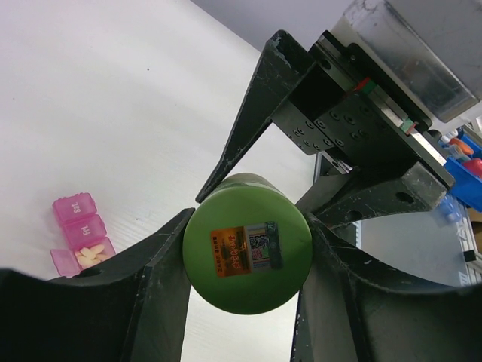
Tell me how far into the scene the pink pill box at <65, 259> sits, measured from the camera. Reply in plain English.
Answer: 11.3 inches or so.
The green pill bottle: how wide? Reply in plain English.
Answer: Around 1.9 inches across.
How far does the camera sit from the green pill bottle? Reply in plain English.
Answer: 4.2 inches, roughly.
